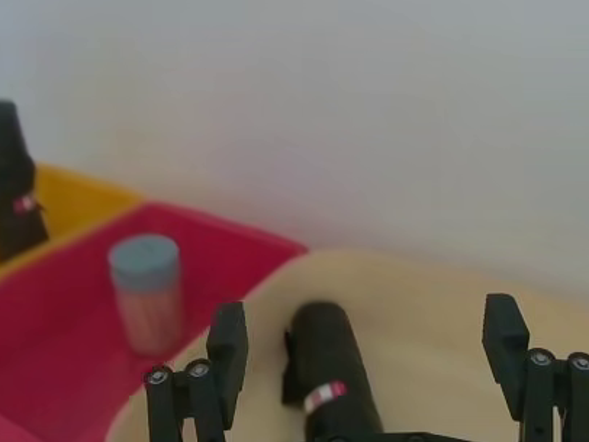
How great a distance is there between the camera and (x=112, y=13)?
0.525 metres

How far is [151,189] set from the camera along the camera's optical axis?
612mm

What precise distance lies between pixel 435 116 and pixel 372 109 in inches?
2.04

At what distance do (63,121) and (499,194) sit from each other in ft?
1.554

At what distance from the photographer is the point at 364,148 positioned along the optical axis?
1.480ft

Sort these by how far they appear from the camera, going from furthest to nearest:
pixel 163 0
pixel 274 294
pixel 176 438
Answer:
pixel 163 0, pixel 274 294, pixel 176 438

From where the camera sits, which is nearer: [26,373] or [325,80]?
[26,373]

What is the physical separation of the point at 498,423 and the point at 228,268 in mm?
229

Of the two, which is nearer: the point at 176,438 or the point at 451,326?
the point at 176,438

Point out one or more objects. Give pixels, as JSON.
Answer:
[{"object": "bag", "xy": [331, 383]}]

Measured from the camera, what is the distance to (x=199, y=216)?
46.6 cm

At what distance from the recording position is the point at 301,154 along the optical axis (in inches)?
19.25

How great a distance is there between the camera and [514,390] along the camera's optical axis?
0.473 ft

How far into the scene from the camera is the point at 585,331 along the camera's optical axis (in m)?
0.349

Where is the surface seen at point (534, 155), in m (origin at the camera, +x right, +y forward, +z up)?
(0.163, 0.374, 0.044)

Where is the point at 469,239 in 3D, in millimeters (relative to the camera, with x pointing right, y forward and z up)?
(137, 438, -15)

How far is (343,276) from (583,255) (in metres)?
0.171

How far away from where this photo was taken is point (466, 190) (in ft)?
1.373
